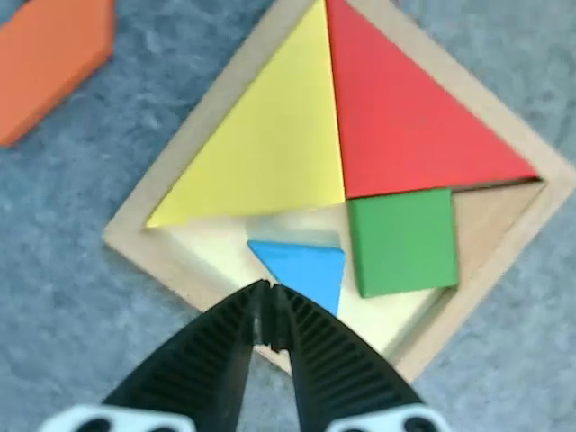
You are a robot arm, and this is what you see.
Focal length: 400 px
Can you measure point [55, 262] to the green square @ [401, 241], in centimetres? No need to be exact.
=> 12 centimetres
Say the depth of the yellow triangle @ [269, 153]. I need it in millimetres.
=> 135 millimetres
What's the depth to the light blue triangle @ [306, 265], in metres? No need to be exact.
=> 0.14 metres
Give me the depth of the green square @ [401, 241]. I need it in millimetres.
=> 140 millimetres
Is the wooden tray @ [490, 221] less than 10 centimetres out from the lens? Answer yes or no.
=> no
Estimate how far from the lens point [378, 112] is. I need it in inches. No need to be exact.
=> 5 inches
